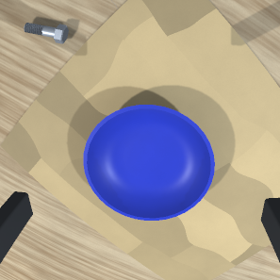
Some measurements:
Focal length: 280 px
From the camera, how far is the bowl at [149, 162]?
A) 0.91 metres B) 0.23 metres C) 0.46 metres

B

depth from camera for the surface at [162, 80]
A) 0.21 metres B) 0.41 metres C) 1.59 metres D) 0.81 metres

A

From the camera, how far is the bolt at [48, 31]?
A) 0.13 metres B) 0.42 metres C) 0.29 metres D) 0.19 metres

D

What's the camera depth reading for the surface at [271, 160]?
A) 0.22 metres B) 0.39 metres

A

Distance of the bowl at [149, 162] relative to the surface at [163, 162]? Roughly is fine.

0.01 metres

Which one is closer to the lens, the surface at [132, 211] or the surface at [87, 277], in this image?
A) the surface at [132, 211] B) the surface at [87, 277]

A

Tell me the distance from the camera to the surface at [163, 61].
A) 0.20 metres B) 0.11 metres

A

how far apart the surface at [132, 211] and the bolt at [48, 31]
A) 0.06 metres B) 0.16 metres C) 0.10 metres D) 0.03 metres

B

